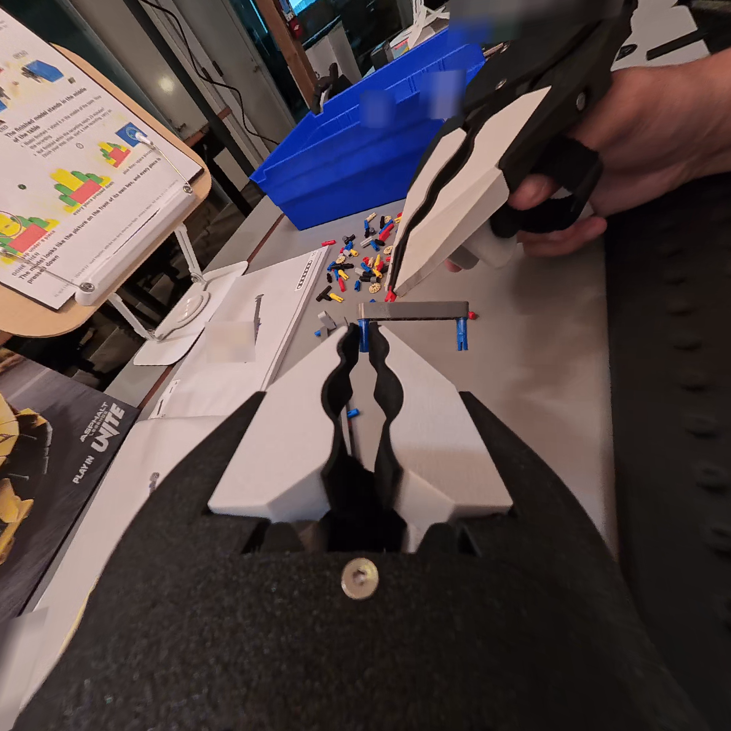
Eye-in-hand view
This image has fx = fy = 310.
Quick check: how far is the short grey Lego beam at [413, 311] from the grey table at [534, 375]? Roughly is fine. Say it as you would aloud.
nine centimetres

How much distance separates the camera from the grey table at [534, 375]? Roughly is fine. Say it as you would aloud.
nineteen centimetres

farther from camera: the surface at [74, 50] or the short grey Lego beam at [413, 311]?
the surface at [74, 50]

